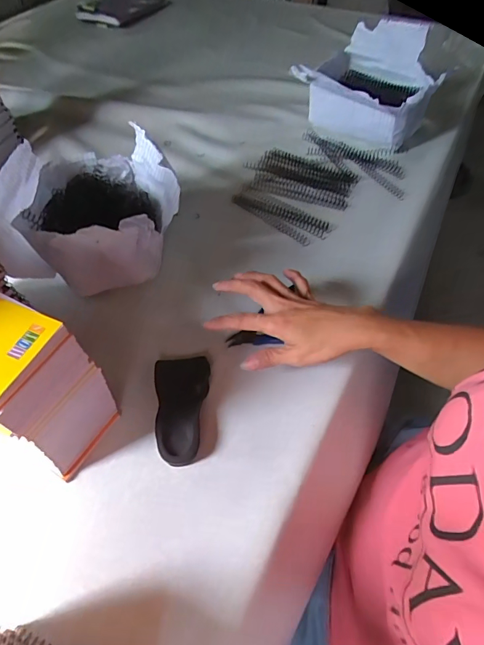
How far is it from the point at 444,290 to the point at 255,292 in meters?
1.324

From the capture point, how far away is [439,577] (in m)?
0.257

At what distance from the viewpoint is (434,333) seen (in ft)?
1.267

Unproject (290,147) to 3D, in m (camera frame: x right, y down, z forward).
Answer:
(0.086, -0.309, 0.704)

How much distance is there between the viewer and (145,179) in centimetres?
57.7

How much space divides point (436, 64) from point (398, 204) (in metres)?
0.320

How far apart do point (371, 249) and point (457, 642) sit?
46.1cm

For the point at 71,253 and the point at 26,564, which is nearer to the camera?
the point at 26,564

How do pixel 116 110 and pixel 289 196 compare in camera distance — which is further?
pixel 116 110

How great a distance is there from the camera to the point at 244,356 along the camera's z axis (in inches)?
18.16

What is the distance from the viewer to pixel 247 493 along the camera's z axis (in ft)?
1.252

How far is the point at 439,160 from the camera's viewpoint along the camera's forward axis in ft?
2.227

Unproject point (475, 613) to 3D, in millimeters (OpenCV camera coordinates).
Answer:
(130, 162, 222)

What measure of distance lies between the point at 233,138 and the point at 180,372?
18.84 inches

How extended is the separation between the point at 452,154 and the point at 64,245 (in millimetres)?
639

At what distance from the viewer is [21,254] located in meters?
0.506

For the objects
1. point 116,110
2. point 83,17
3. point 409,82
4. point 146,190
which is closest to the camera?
point 146,190

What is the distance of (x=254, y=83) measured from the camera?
857 mm

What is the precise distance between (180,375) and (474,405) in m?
0.284

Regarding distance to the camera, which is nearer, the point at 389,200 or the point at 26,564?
the point at 26,564

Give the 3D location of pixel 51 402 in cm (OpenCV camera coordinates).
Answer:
(-15.5, 6.5, 32.5)

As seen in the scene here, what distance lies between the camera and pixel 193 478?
0.392m

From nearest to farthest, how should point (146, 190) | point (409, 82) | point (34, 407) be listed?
point (34, 407) → point (146, 190) → point (409, 82)
